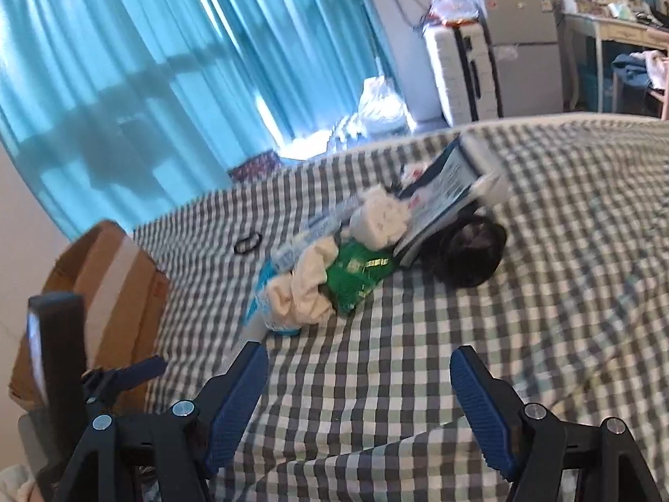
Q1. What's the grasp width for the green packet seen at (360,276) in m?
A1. 0.059

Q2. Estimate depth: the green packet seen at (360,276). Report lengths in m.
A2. 0.276

